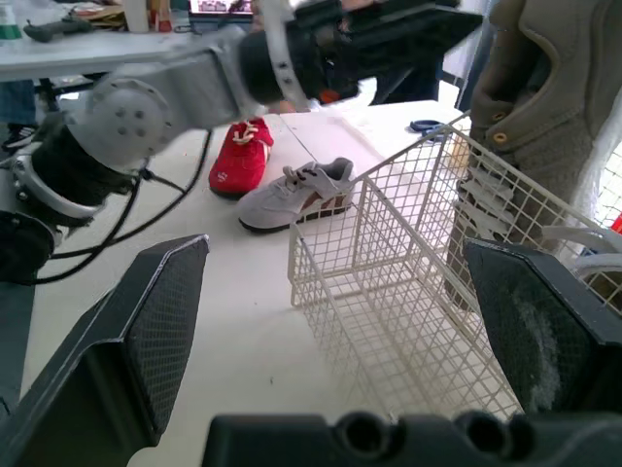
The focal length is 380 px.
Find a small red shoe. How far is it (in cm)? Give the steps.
Position in the image: (238, 169)
Endpoints: (222, 149), (264, 167)
Size in pixels = sqrt((264 - 222)^2 + (167 - 149)^2) = 46 px
Real size ≈ 6.8 cm
Distance from the camera = focal length * real size / size in pixels = 380 * 6.8 / 46 = 56.2 cm
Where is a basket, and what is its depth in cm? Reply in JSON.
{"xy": [409, 350], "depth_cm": 35.1}
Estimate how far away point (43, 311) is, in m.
0.353
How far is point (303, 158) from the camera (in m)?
0.620
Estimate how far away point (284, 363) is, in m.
0.333
